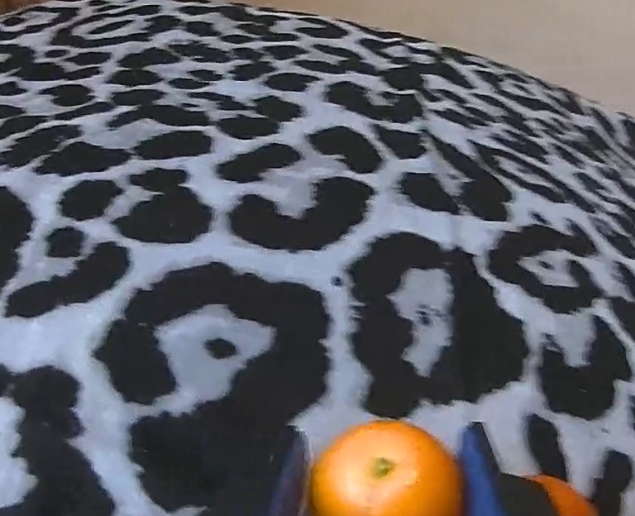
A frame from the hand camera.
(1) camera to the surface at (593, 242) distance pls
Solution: 0.229 m
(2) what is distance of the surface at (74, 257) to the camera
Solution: 0.160 m
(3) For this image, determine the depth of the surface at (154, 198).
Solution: 0.186 m
